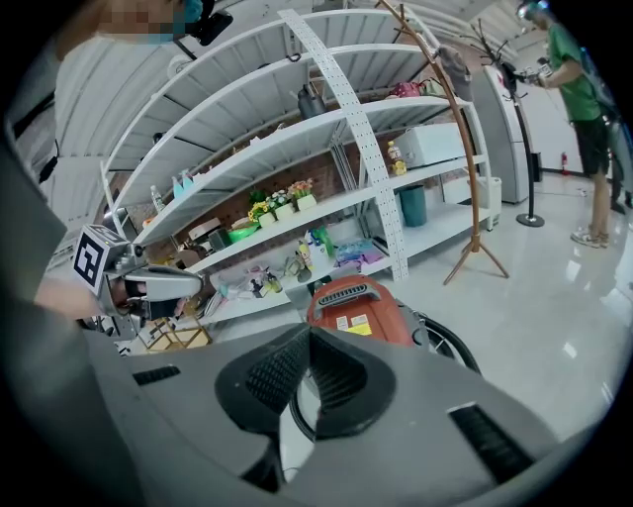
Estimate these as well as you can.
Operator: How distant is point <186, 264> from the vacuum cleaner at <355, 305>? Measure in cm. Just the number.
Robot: 108.3
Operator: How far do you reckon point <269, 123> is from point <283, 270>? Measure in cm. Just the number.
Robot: 126.7
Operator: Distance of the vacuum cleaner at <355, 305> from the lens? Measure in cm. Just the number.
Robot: 31.1
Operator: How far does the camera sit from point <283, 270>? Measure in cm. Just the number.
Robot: 120.4
